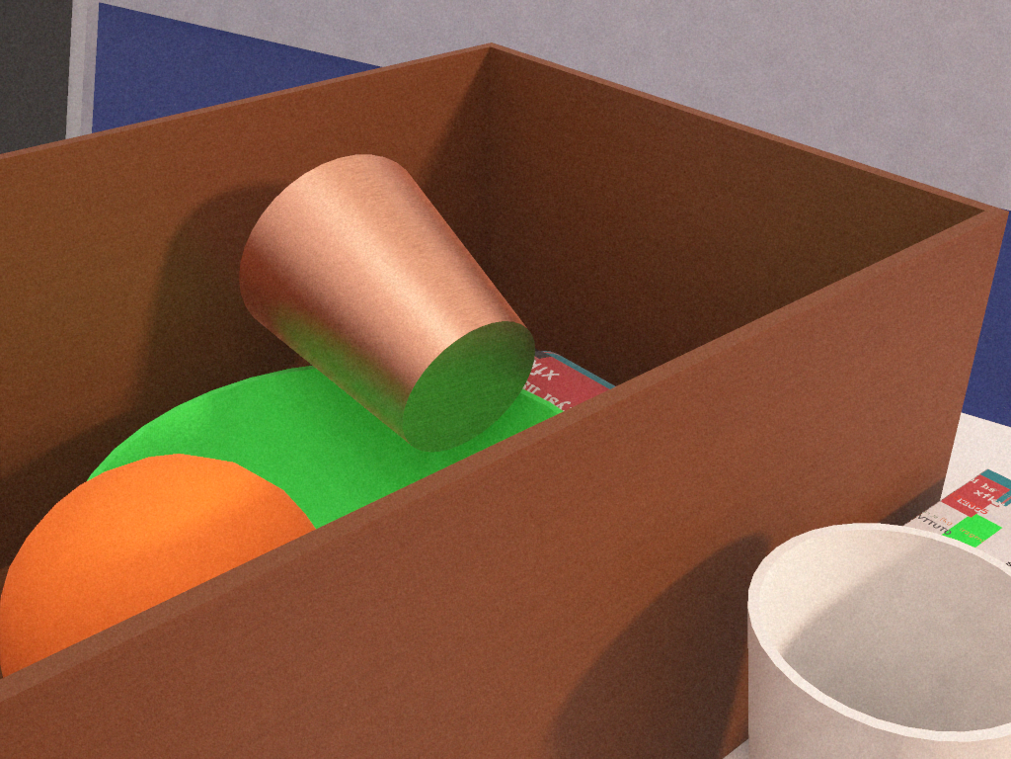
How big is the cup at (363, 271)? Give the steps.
Physical span ≈ 11.8 cm
Edge pixels: (275, 199), (517, 396)
Span in pixels = √((517 - 275)² + (396 - 199)²) = 312 px
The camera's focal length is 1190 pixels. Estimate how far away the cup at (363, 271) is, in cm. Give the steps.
Depth = focal length · physical span / span in pixels = 1190 · 11.8 / 312 = 45.0 cm
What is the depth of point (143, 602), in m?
0.266
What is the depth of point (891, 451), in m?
0.399
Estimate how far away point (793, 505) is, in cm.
36.7
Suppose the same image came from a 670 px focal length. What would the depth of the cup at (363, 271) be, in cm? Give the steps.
Depth = focal length · physical span / span in pixels = 670 · 11.8 / 312 = 25.3 cm
